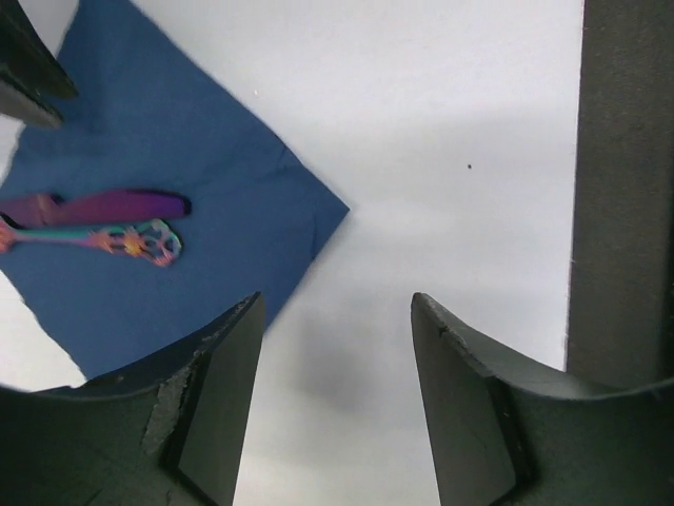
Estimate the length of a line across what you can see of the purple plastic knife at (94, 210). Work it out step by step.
Real size ≈ 1.6 cm
Endpoints: (94, 195), (95, 223)
Apparent size = √((95 - 94)² + (223 - 195)²) = 28 px
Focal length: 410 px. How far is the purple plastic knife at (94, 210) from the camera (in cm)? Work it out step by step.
Depth = focal length × real size / apparent size = 410 × 1.6 / 28 = 23.4 cm
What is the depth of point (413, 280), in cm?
17.5
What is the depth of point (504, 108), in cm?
15.4
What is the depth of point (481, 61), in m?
0.155
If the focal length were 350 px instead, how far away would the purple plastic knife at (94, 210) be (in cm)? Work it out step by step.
Depth = focal length × real size / apparent size = 350 × 1.6 / 28 = 20.0 cm
